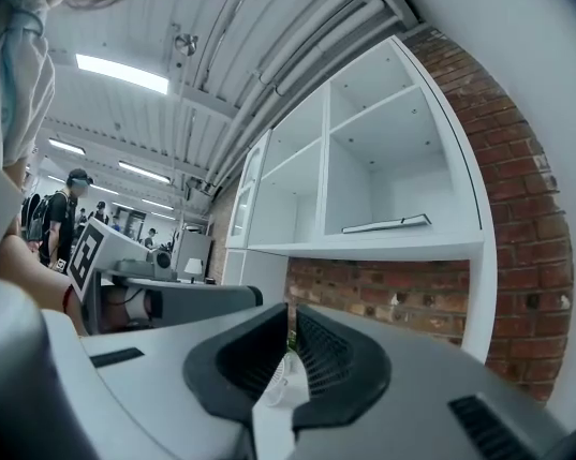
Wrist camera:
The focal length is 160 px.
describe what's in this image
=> A wrist or gripper camera view of dark gripper fingers in front of a white shelving unit with a flat item on one shelf, against a brick wall, with people standing in the background under a pipe-lined ceiling.
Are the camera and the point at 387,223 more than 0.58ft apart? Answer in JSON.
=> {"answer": true}
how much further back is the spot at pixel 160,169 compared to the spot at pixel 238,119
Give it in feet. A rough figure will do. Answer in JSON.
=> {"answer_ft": 5}
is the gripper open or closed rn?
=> Looks partly open, small gap between the fingers
